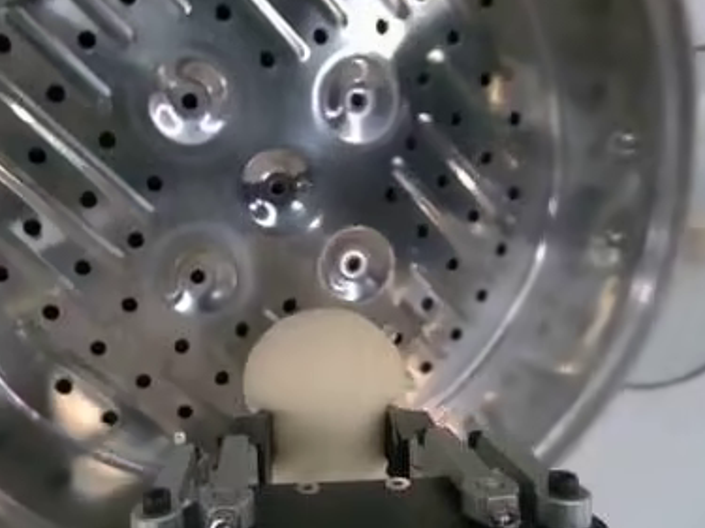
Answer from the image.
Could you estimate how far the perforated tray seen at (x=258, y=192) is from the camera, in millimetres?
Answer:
266 millimetres, roughly.
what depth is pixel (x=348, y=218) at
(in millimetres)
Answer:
286 millimetres from the camera.
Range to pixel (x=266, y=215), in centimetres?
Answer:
27.0 centimetres or so.
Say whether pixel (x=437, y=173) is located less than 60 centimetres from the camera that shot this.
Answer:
yes
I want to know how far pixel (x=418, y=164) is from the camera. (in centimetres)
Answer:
Its depth is about 29.3 centimetres.
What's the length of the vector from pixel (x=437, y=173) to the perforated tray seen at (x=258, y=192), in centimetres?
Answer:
It comes to 8.7 centimetres.
